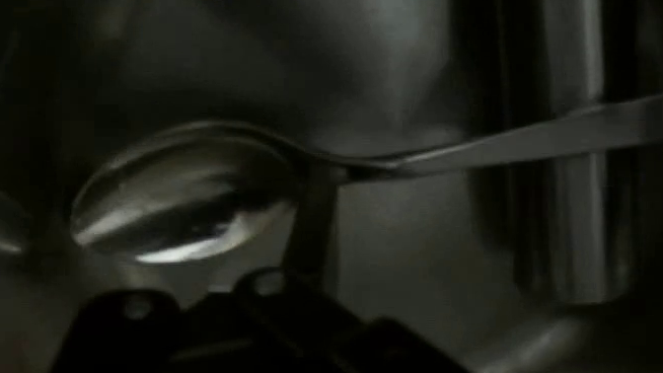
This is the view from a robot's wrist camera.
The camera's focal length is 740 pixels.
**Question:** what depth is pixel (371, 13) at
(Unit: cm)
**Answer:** around 17.4 centimeters

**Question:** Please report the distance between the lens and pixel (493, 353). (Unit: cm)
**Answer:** around 20.8 centimeters

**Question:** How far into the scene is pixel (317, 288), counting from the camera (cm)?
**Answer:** around 12.5 centimeters

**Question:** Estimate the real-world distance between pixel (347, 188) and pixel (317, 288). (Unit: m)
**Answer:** around 0.064 meters

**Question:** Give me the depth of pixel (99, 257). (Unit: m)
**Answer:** around 0.182 meters

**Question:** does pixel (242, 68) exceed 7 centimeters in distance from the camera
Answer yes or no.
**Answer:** yes

